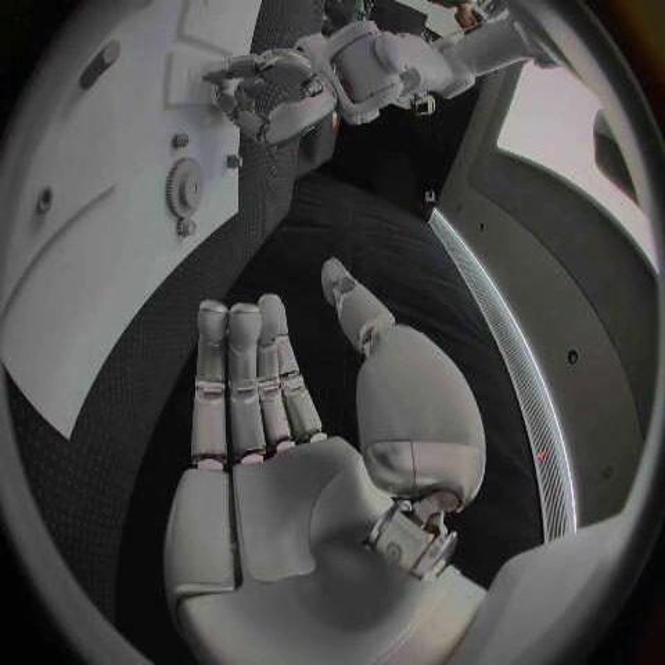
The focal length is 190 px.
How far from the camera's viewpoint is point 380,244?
1519mm

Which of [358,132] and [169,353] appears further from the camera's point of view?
[358,132]

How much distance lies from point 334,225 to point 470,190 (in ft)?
5.781

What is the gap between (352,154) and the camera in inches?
84.43

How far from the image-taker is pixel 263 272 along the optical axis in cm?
96.6

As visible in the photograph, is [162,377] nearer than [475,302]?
Yes

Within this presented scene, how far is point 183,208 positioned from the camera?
0.167 m

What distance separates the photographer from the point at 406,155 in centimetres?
201.4

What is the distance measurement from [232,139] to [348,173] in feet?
8.751

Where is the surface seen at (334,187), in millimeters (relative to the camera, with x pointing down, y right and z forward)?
(-1456, 86, 2077)

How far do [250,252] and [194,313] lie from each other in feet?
0.777

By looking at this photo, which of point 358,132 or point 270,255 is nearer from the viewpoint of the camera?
point 270,255

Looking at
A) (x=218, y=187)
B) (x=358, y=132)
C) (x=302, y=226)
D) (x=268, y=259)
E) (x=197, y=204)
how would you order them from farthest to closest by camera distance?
1. (x=358, y=132)
2. (x=302, y=226)
3. (x=268, y=259)
4. (x=218, y=187)
5. (x=197, y=204)

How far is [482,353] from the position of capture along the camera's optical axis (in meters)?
1.098

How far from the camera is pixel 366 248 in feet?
4.606

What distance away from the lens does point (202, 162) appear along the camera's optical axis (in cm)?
18.1

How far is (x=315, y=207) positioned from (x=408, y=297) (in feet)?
3.543

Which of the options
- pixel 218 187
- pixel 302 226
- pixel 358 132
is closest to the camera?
pixel 218 187

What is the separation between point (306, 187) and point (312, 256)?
1.164 meters

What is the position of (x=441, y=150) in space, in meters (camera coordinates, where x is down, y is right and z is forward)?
(-2.029, 1.579, 1.832)

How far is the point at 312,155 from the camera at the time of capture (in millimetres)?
1085

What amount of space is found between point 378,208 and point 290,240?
1452 mm

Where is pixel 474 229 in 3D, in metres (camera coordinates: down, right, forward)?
(-0.918, 1.631, 1.572)
